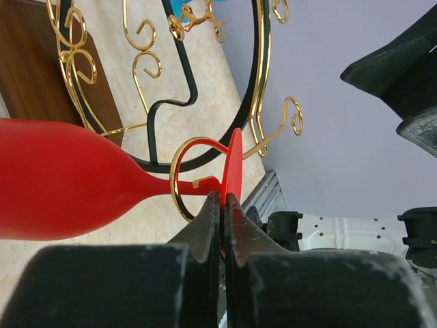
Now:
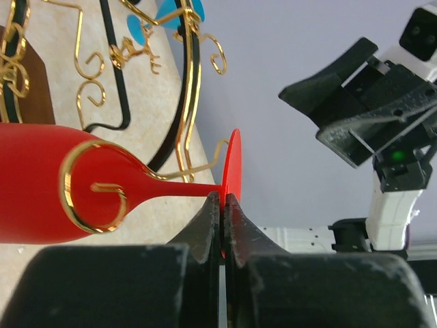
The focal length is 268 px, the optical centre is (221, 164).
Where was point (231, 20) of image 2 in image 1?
out of view
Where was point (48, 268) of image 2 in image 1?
on the gripper
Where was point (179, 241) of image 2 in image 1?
on the gripper
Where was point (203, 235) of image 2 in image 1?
on the gripper
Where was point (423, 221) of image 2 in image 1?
out of view
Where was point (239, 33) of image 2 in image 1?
out of view
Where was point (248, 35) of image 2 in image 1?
out of view
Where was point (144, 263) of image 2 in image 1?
on the gripper
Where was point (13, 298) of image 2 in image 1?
on the gripper
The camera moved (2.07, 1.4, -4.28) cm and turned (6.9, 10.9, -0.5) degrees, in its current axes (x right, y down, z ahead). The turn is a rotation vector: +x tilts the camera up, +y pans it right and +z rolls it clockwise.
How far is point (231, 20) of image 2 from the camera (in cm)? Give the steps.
In image 1: out of view, so can't triangulate
Depth ≈ 77.6 cm
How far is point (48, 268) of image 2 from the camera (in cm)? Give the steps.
In image 1: it moves with the camera, so can't triangulate
Depth ≈ 3.3 cm
